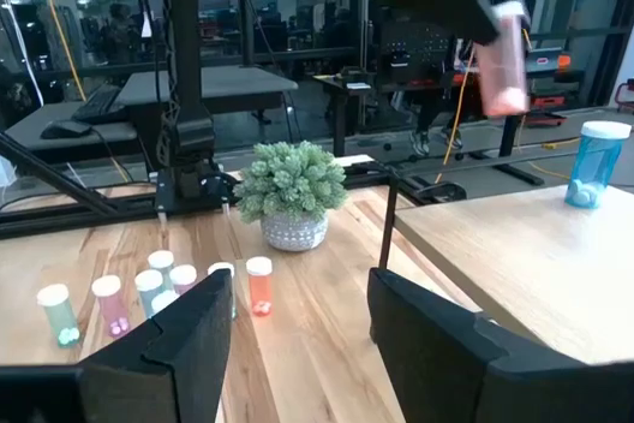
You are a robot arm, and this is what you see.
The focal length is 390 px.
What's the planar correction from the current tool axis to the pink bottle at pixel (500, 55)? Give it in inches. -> right: 5.9in, up: 2.6in
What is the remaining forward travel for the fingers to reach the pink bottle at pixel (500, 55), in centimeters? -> 19.7cm
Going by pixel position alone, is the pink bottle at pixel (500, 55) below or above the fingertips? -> above
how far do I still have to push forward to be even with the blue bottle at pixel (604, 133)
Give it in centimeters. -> 19.8cm
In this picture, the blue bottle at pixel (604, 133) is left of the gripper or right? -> right
